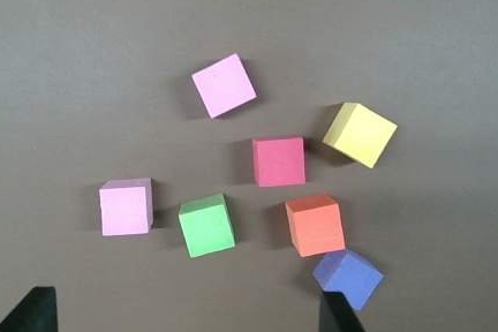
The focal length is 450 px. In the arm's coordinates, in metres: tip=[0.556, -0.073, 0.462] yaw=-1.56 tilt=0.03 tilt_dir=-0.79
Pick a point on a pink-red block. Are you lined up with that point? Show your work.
Pink-red block: at (278, 155)
Going straight down, the gripper lands at: (202, 168)
Offset right in the picture ≈ 0.098 m
Offset up in the picture ≈ 0.022 m
Picture right, in the arm's axes = (cos(yaw), sin(yaw)) = (cos(-1.56), sin(-1.56)) = (0.011, -1.000)
Picture up, in the arm's axes = (-sin(yaw), cos(yaw)) = (1.000, 0.011)
Move = offset right × picture right + offset up × picture up = 0.098 × (0.011, -1.000) + 0.022 × (1.000, 0.011) = (0.023, -0.098) m
Target = tip + move = (0.556, -0.073) + (0.023, -0.098) = (0.579, -0.171) m
Distance to move = √(0.023² + (-0.098)²) = 0.101 m
Lined up (within 0.02 m)? 0.101 ≥ 0.02, so no
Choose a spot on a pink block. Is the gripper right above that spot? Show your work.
Pink block: at (225, 85)
Going straight down, the gripper lands at: (202, 168)
Offset right in the picture ≈ 0.032 m
Offset up in the picture ≈ 0.111 m
Picture right, in the arm's axes = (cos(yaw), sin(yaw)) = (cos(-1.56), sin(-1.56)) = (0.011, -1.000)
Picture up, in the arm's axes = (-sin(yaw), cos(yaw)) = (1.000, 0.011)
Move = offset right × picture right + offset up × picture up = 0.032 × (0.011, -1.000) + 0.111 × (1.000, 0.011) = (0.111, -0.031) m
Target = tip + move = (0.556, -0.073) + (0.111, -0.031) = (0.667, -0.104) m
Distance to move = √(0.111² + (-0.031)²) = 0.115 m
Lined up (within 0.02 m)? 0.115 ≥ 0.02, so no
